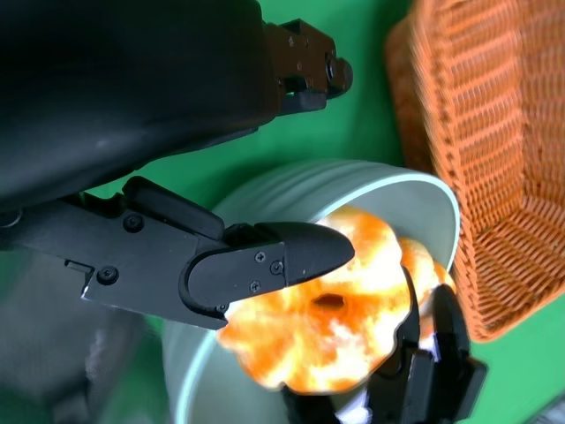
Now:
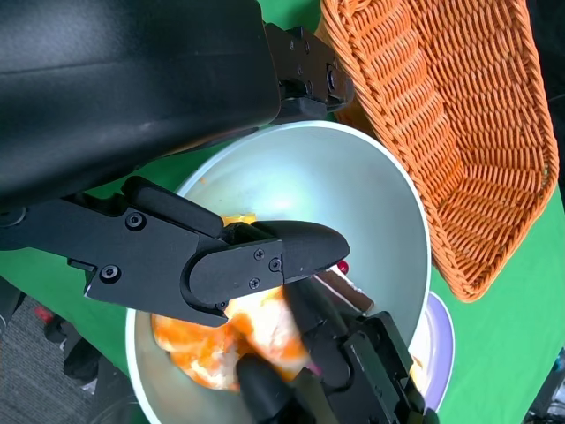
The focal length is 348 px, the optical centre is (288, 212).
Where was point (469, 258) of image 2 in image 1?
[494, 297]
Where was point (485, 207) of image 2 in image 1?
[531, 247]
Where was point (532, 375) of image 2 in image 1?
[526, 408]
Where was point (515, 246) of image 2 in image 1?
[548, 300]
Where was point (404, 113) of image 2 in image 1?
[473, 128]
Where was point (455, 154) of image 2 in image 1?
[518, 181]
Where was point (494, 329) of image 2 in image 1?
[501, 358]
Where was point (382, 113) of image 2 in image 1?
[444, 141]
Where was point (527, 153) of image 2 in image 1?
out of view
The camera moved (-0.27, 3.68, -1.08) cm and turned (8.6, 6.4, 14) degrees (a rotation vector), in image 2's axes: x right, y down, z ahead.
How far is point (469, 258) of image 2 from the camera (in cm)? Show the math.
Match in image 1: (494, 297)
Lens distortion: small
Without the rotation = (494, 297) rotated by (-8.6, -6.4, -14) degrees = (471, 300)
Parallax in y = 300 - 258 = 42 px
Pixels from centre = 300 - 212 = 88 px
Depth = (focal length * move down - pixels from centre * move ahead) / parallax = (348 * 3.68 - 88 * (-1.08)) / 42 = (1280.64 - (-95.04)) / 42 = 1375.68 / 42 = 32.8 cm
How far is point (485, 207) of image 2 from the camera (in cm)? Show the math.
Match in image 1: (531, 247)
Lens distortion: small
Without the rotation = (531, 247) rotated by (-8.6, -6.4, -14) degrees = (487, 243)
Parallax in y = 243 - 207 = 36 px
Pixels from centre = 243 - 212 = 31 px
Depth = (focal length * move down - pixels from centre * move ahead) / parallax = (348 * 3.68 - 31 * (-1.08)) / 36 = (1280.64 - (-33.48)) / 36 = 1314.12 / 36 = 36.5 cm
